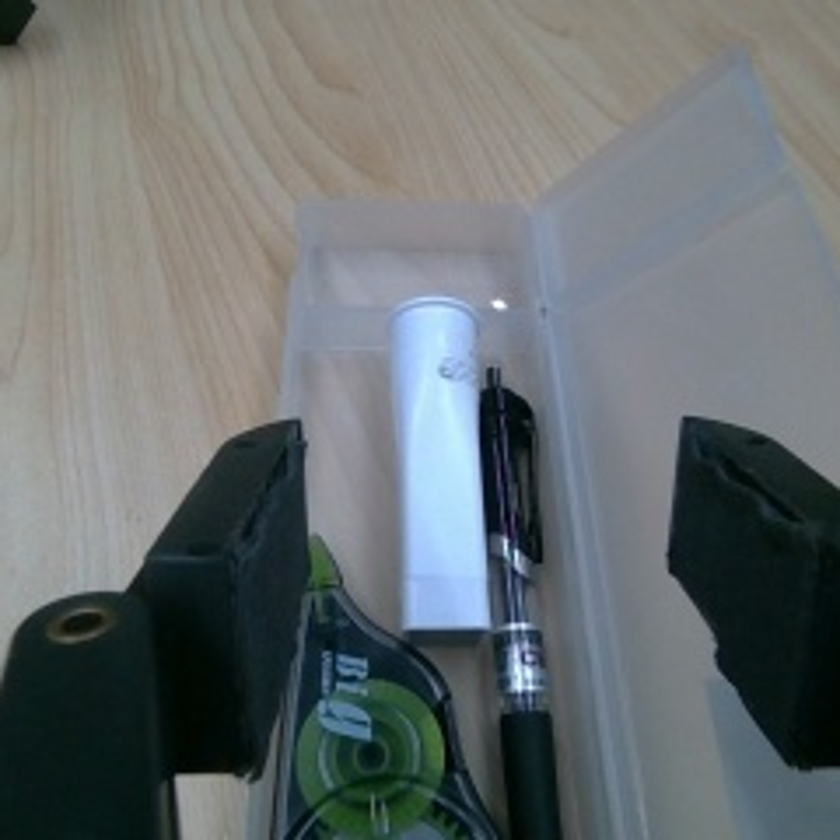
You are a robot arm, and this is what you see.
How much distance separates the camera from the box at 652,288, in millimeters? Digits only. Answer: 205
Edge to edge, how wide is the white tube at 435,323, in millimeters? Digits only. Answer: 19
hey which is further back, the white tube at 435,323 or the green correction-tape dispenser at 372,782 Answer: white tube
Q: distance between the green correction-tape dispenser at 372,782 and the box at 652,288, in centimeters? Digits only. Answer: 14.0
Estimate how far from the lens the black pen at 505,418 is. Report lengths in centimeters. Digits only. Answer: 20.6
